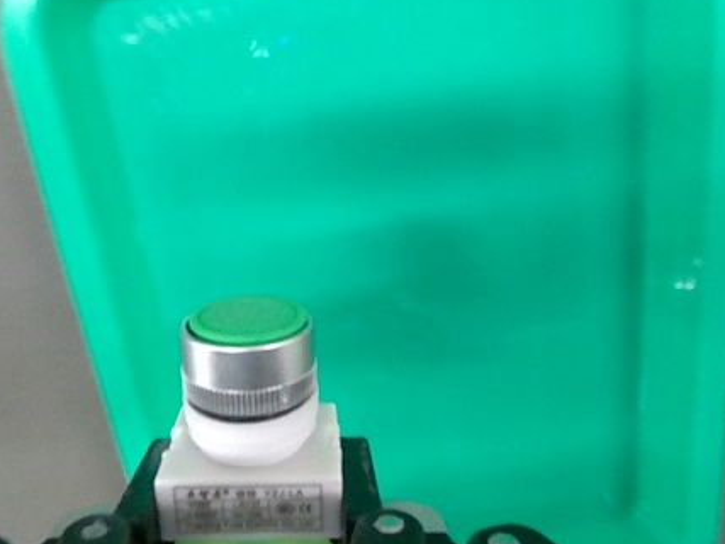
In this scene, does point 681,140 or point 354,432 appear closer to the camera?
point 681,140

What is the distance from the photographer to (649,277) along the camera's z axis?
30.1 centimetres

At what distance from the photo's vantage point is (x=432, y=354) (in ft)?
1.03

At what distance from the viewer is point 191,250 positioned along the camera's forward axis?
0.28 m

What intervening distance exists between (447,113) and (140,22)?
0.13 meters

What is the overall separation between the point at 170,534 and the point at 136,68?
0.617ft

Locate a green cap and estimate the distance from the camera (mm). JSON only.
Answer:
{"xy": [248, 322], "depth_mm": 142}

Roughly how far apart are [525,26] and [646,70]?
0.05m

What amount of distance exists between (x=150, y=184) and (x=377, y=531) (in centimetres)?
19.7

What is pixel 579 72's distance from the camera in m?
0.27

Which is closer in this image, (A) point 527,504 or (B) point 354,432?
(B) point 354,432

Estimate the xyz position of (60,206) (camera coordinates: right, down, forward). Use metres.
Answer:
(-0.117, -0.025, 0.244)

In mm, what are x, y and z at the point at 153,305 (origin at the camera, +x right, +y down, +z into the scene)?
(-93, 15, 285)

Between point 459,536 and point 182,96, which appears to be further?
point 459,536

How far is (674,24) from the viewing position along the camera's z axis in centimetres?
25.6

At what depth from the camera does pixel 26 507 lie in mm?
322

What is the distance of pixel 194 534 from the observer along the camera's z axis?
133 millimetres

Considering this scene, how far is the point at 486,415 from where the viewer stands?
327 millimetres
